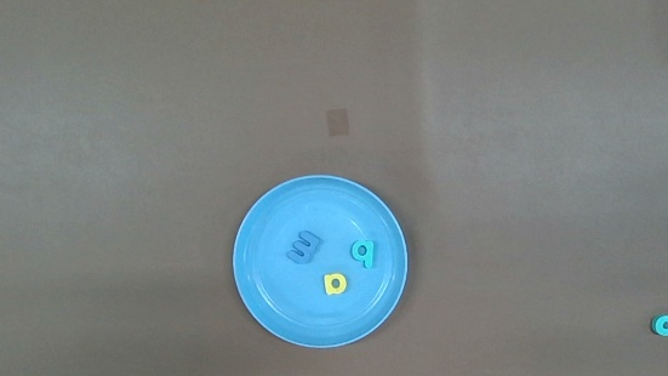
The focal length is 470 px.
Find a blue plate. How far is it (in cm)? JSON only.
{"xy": [320, 256], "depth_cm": 55.2}
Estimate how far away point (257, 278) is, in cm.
54.9
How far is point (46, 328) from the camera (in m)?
0.57
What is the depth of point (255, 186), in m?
0.55
